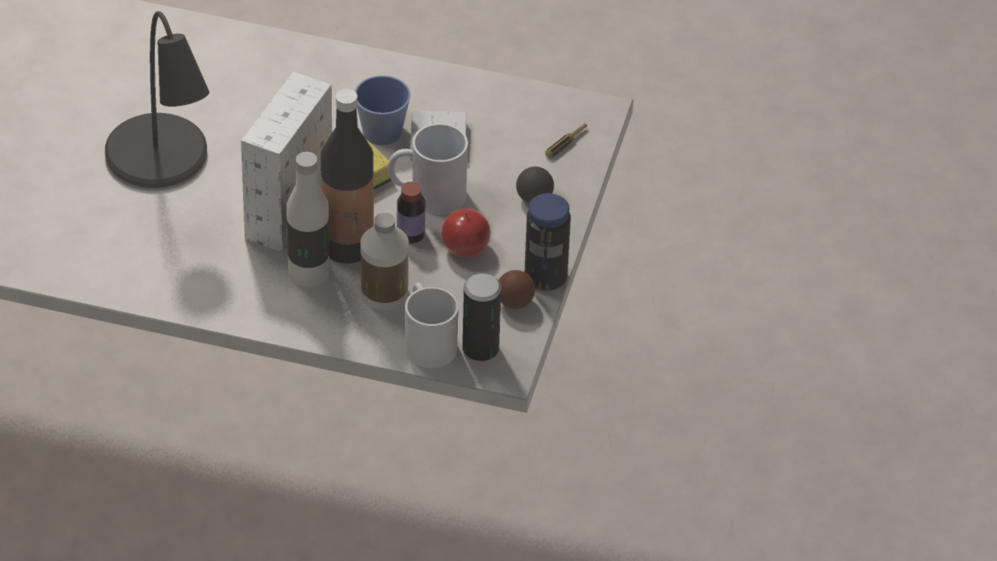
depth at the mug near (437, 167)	5.24 m
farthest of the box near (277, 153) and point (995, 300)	Point (995, 300)
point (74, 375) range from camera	6.09 m
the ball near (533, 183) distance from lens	5.29 m
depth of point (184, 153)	5.37 m
